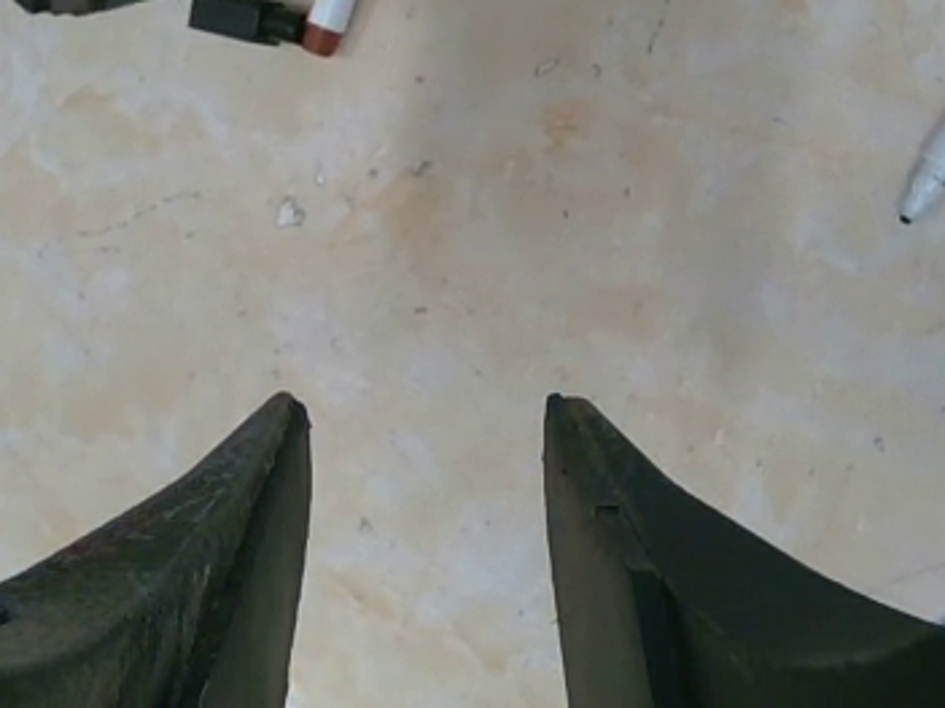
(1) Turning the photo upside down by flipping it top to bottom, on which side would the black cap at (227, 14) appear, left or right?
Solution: Left.
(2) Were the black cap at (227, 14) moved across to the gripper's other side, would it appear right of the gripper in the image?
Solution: Yes.
